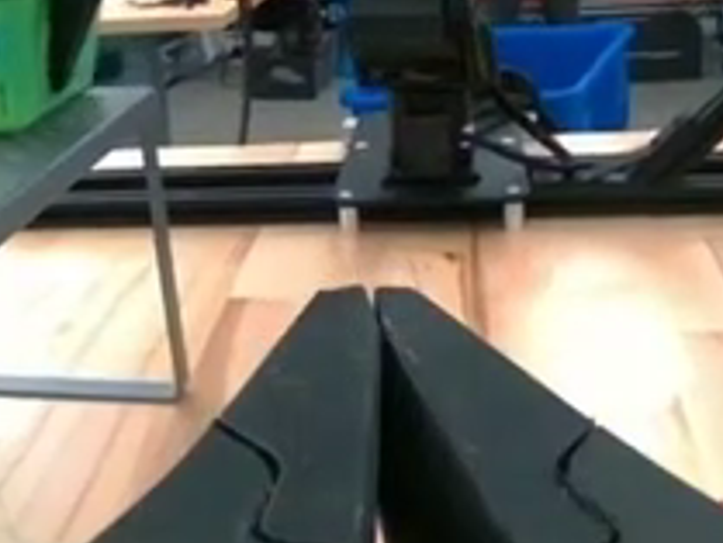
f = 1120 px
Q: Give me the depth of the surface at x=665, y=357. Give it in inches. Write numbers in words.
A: Twenty-two inches
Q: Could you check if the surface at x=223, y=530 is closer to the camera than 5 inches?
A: Yes
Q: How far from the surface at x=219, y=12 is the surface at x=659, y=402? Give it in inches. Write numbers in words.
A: Sixty-one inches
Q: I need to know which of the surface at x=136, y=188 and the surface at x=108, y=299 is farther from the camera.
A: The surface at x=136, y=188
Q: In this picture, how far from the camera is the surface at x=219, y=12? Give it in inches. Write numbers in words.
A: Seventy-six inches
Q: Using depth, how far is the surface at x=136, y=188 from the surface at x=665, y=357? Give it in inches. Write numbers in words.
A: Sixteen inches
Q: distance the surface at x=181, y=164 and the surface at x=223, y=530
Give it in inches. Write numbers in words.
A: Thirty-one inches
